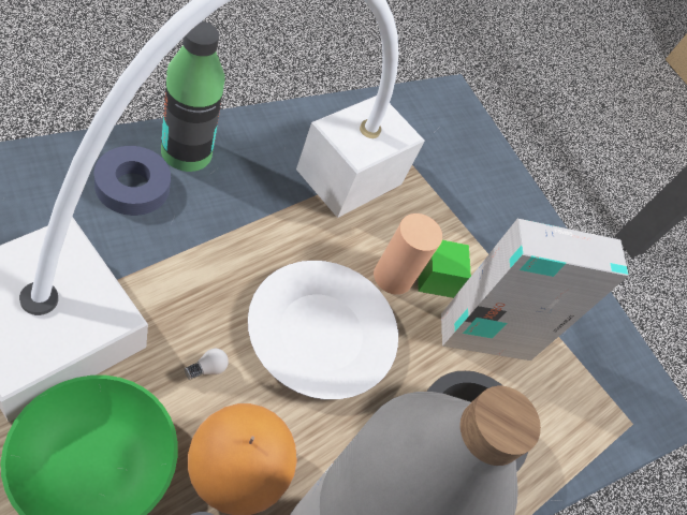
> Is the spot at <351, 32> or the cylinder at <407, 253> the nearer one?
the cylinder at <407, 253>
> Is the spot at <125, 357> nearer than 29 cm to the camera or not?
no
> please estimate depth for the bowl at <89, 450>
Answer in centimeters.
53.7 cm
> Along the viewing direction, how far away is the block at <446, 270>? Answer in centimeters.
67.8 cm
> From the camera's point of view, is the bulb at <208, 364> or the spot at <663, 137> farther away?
the spot at <663, 137>
